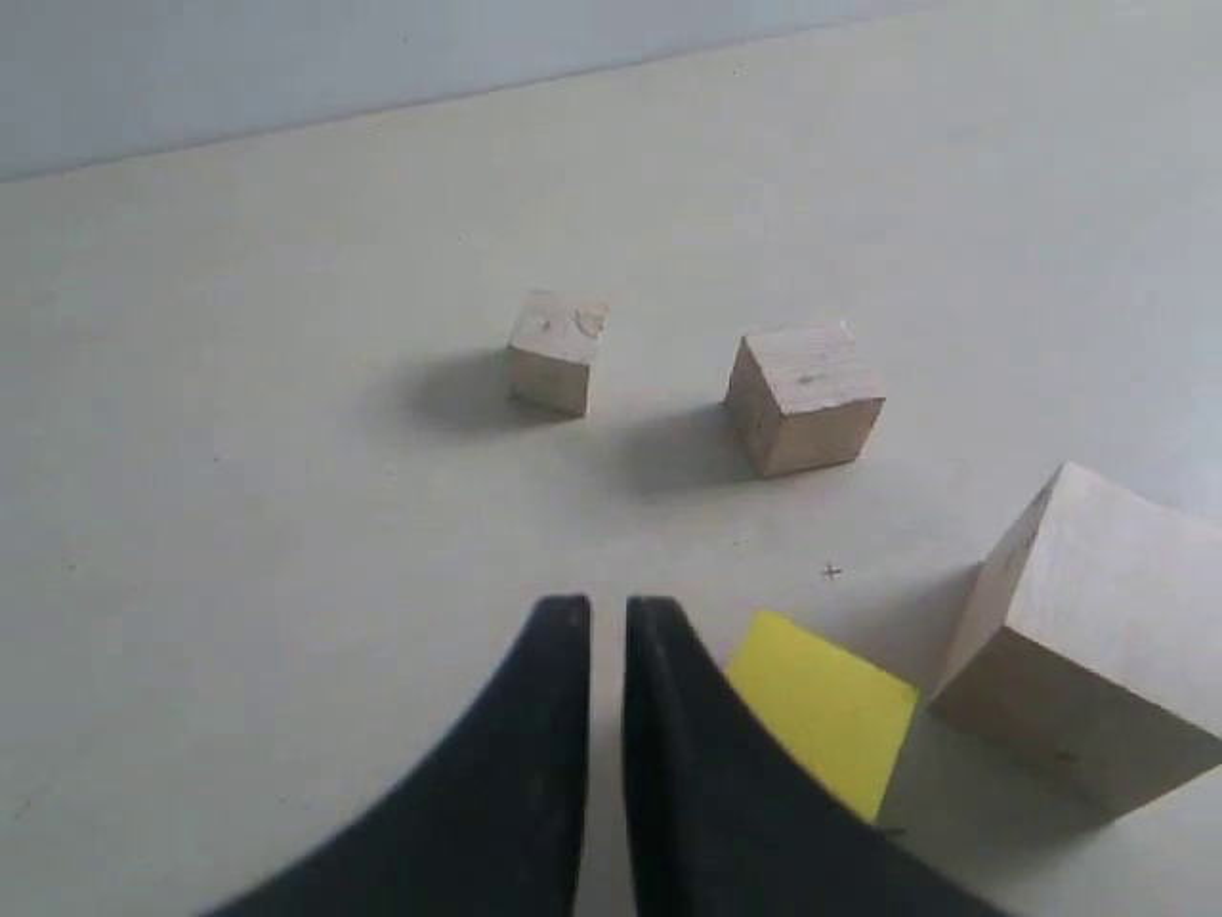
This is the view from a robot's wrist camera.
Question: Measure the width of the small wood cube at pixel <804, 400> from the image. (in cm)
Answer: 7 cm.

Question: Which is the more distant of the yellow cube at pixel <837, 711> and the small wood cube at pixel <804, 400>?
Answer: The small wood cube.

